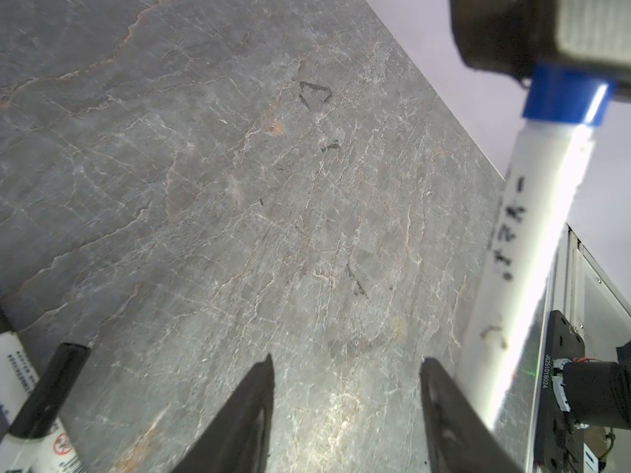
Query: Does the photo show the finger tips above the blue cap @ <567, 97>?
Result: No.
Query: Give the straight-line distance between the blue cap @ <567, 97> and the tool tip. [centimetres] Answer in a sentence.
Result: The blue cap @ <567, 97> is located 9.1 cm from the end effector's fingertips.
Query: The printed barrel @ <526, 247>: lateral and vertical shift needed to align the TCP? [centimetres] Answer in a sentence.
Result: To point right at the printed barrel @ <526, 247>, I need to shift 3.9 cm right and 5.3 cm up.
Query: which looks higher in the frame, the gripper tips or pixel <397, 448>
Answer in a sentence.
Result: In the frame, the gripper tips appear higher than pixel <397, 448>.
